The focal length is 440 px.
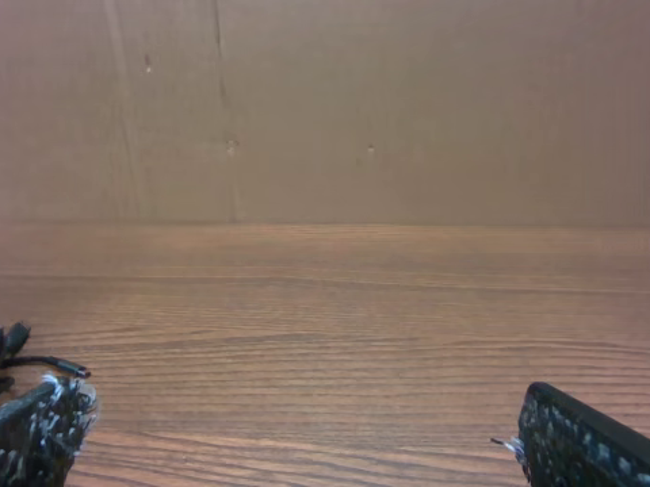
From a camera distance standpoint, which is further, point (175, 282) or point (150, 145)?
point (150, 145)

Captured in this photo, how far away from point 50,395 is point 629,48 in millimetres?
653

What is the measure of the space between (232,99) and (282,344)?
0.344 metres

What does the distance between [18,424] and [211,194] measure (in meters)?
0.582

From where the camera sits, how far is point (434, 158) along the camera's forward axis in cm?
59.1

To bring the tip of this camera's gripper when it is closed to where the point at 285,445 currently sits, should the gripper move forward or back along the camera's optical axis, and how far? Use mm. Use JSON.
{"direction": "forward", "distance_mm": 205}

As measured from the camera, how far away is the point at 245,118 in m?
0.585

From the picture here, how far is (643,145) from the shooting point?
567 mm

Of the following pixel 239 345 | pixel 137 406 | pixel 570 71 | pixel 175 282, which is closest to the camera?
pixel 137 406

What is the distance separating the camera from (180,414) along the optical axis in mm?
324

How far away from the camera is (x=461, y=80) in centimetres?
54.9

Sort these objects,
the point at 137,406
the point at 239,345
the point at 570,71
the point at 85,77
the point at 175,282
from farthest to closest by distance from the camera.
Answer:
the point at 85,77 → the point at 570,71 → the point at 175,282 → the point at 239,345 → the point at 137,406

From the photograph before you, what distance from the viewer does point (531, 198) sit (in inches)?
23.83

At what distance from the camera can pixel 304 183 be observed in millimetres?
618

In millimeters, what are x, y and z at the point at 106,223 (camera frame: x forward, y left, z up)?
(656, 333, 30)

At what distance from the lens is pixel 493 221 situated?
623mm

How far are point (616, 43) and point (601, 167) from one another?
0.487 feet

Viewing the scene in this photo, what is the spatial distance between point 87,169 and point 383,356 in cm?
51.4

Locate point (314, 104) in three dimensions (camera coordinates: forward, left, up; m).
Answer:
(0.572, 0.014, 0.181)

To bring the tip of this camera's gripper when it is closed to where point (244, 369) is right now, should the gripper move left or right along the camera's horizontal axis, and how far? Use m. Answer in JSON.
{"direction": "left", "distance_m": 0.064}

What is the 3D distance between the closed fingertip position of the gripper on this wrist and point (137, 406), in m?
0.290

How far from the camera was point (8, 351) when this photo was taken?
38.1 centimetres

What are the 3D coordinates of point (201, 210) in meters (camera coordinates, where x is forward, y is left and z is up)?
(0.645, 0.184, 0.049)

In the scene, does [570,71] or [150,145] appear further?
[150,145]

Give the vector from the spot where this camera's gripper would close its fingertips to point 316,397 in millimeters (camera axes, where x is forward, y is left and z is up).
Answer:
(244, 3, -84)

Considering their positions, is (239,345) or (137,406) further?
(239,345)

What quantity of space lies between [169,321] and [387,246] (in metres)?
0.281
